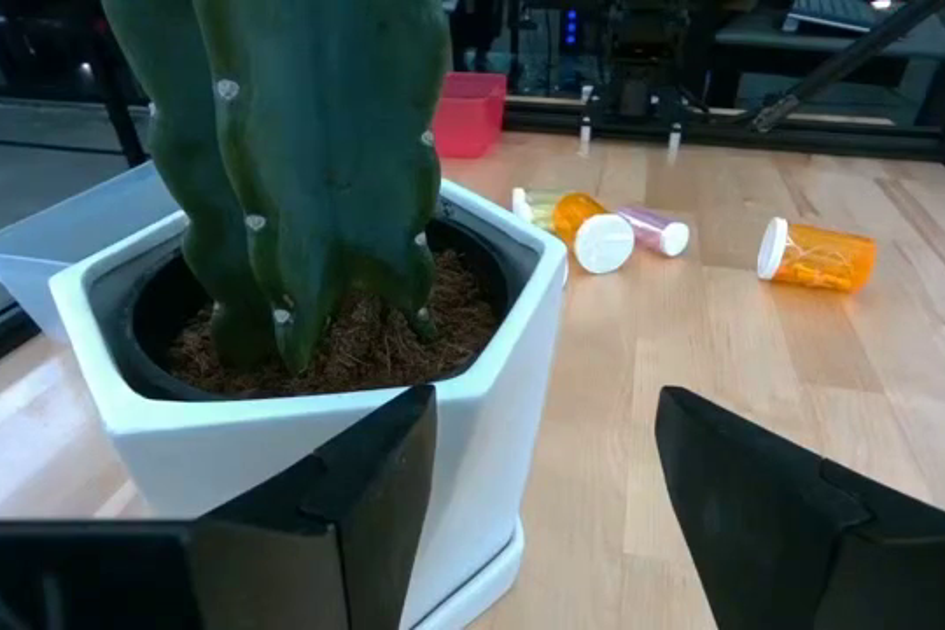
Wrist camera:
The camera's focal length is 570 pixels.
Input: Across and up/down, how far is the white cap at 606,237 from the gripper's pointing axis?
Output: Move the gripper 7.1 centimeters right and 3.0 centimeters down.
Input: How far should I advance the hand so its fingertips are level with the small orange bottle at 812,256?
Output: Roughly 30.4 centimeters.
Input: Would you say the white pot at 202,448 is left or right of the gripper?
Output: The answer is left.
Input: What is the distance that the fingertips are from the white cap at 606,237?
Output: Around 33.4 centimeters to the white cap at 606,237.
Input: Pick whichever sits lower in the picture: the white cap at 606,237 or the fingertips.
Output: In the picture, the fingertips appear lower than the white cap at 606,237.
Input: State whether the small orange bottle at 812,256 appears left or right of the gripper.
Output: Right.
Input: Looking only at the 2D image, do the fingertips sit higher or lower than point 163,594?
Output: The fingertips are higher in the 2D image.
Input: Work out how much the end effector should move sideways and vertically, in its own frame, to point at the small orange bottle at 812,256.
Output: Shift 21.8 centimeters right and 4.0 centimeters down.
